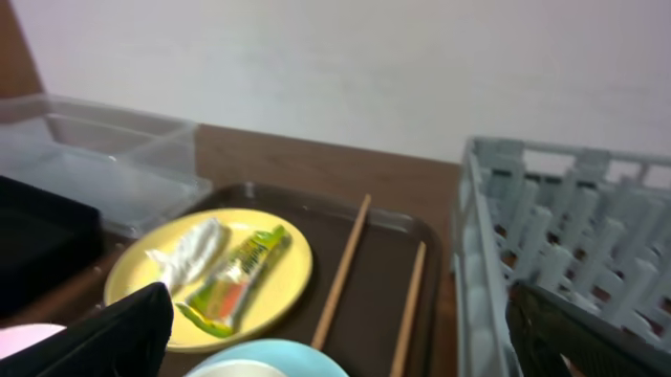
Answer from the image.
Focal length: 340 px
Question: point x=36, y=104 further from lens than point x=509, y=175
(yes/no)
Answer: Yes

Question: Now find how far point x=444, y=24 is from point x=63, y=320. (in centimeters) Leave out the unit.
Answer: 57.7

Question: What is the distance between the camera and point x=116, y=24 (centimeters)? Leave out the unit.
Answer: 70.4

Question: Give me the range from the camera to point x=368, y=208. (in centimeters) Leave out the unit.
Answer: 43.4

